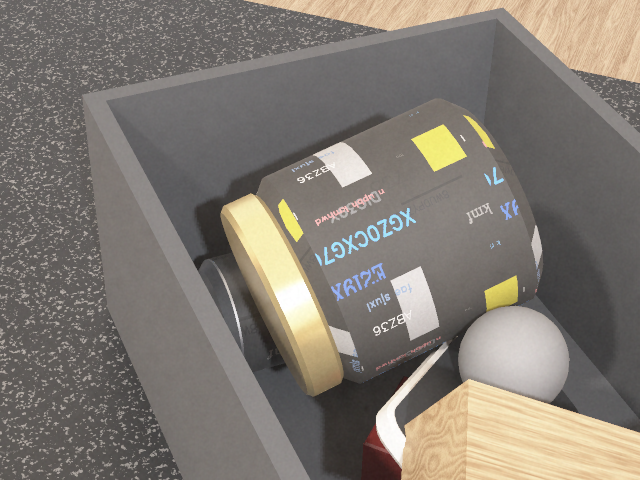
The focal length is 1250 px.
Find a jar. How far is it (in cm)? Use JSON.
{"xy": [385, 245], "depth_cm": 43.3}
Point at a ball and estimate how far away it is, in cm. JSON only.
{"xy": [515, 353], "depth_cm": 43.5}
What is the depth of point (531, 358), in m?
0.43
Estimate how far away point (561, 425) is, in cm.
38.4
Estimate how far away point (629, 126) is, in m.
0.51
